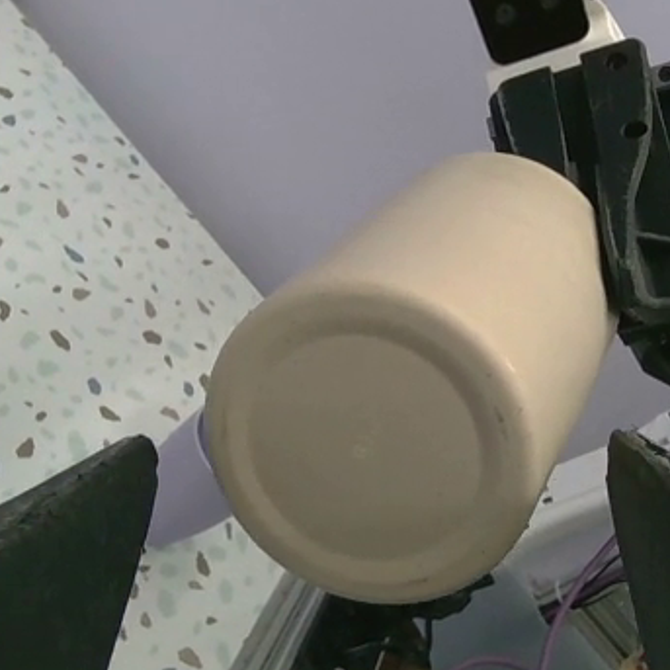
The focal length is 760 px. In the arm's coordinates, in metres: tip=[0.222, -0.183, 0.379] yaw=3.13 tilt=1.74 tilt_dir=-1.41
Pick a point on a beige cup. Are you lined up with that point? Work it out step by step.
Beige cup: at (397, 397)
Spot straight below the gripper: (382, 440)
Gap right in the image ≈ -0.015 m
Gap up in the image ≈ -0.014 m (measured parallel to the ground, though from here the point appears above the landing spot)
Image right, in the arm's axes = (cos(yaw), sin(yaw)) = (cos(3.13), sin(3.13)) = (-1.000, 0.012)
Image up, in the arm's axes = (-sin(yaw), cos(yaw)) = (-0.012, -1.000)
Move = gap right * image right + gap up * image up = -0.015 * (-1.000, 0.012) + (-0.014) * (-0.012, -1.000) = (0.015, 0.014) m
New position = tip + move = (0.222, -0.183) + (0.015, 0.014) = (0.237, -0.169) m
Distance to move = sqrt(0.015^2 + 0.014^2) = 0.021 m
Lined up (within 0.02 m)? 0.021 >= 0.02, so no
